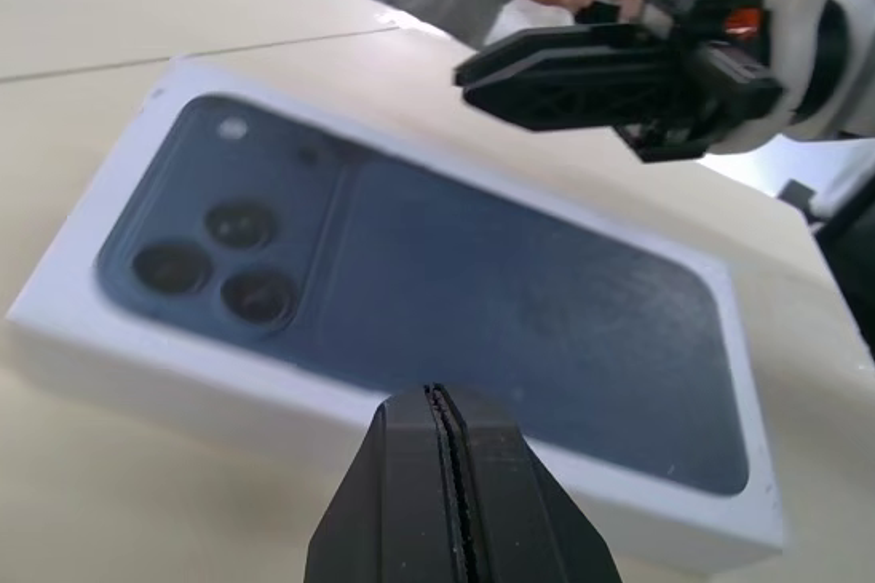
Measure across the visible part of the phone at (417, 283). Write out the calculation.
Real span ≈ 16.6 cm
Endpoints: (136, 189), (731, 388)
Span in the image = √((731 − 136)² + (388 − 189)²) = 627 px
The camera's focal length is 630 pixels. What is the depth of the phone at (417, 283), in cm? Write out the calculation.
Depth = focal length × real span / span in the image = 630 × 16.6 / 627 = 16.7 cm
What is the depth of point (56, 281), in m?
0.127
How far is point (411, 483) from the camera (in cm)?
6.9
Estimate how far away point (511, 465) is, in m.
0.072
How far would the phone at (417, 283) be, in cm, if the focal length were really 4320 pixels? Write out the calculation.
Depth = focal length × real span / span in the image = 4320 × 16.6 / 627 = 114.4 cm
